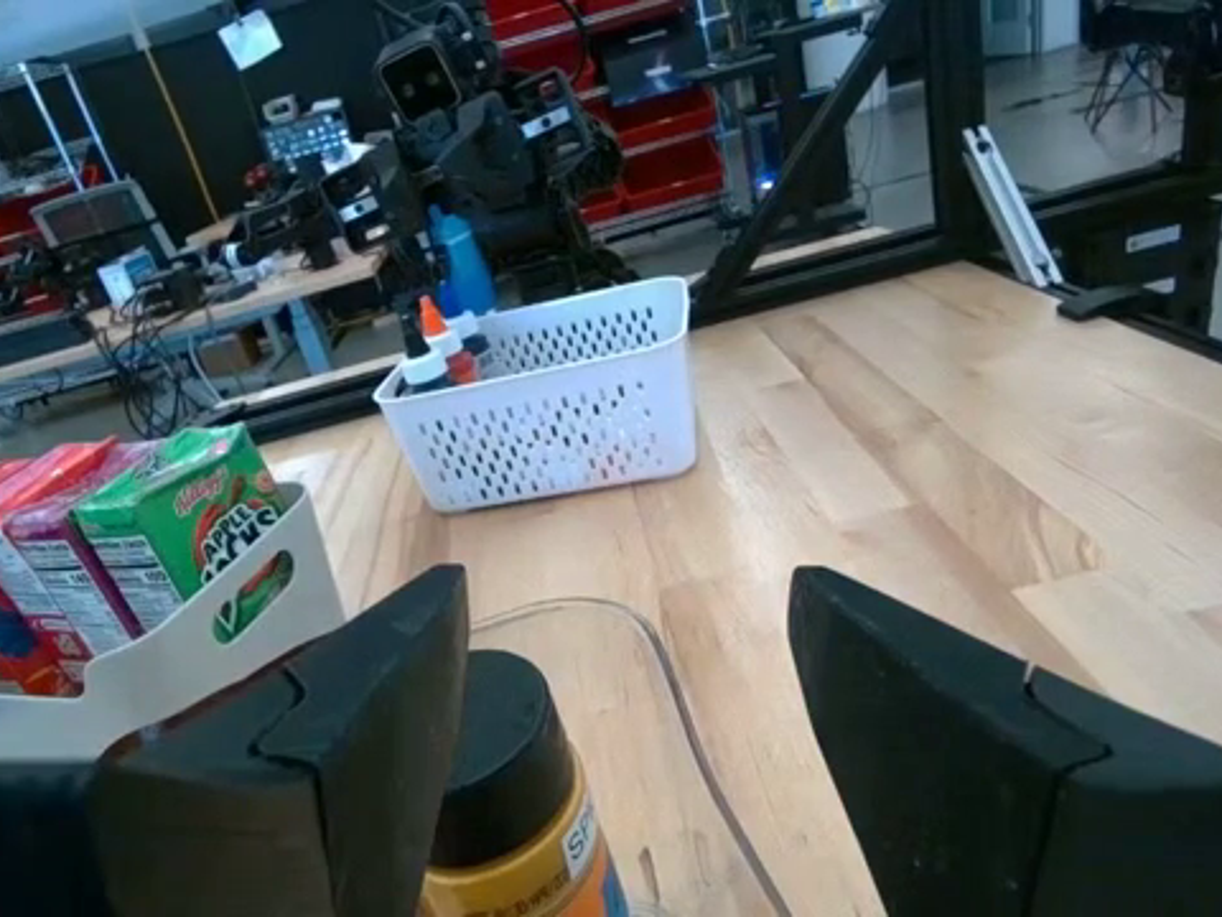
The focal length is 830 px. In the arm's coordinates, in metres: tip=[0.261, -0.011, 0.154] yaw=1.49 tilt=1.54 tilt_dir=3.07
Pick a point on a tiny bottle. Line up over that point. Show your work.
Tiny bottle: pixel (441, 340)
Spot straight below the gripper: below the picture
Offset right in the picture ~ -0.101 m
Offset up in the picture ~ 0.432 m
Picture right, in the arm's axes = (cos(yaw), sin(yaw)) = (cos(1.49), sin(1.49)) = (0.081, 0.997)
Picture up, in the arm's axes = (-sin(yaw), cos(yaw)) = (-0.997, 0.081)
Move = offset right * picture right + offset up * picture up = -0.101 * (0.081, 0.997) + 0.432 * (-0.997, 0.081) = (-0.439, -0.066) m
Goal = tip + move = (0.261, -0.011) + (-0.439, -0.066) = (-0.178, -0.077) m
Length of the move = sqrt((-0.439)**2 + (-0.066)**2) = 0.444 m
Lined up already (within 0.02 m)? 0.444 >= 0.02, so no
